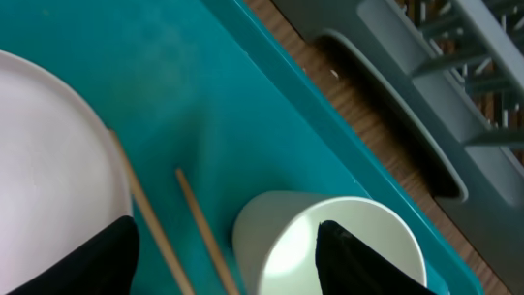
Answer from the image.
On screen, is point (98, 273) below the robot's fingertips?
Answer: Yes.
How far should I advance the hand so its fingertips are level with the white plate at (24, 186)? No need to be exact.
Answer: 70 mm.
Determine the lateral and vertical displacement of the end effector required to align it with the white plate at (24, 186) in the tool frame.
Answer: Left by 114 mm, down by 38 mm.
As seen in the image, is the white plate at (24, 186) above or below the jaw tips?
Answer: Above.
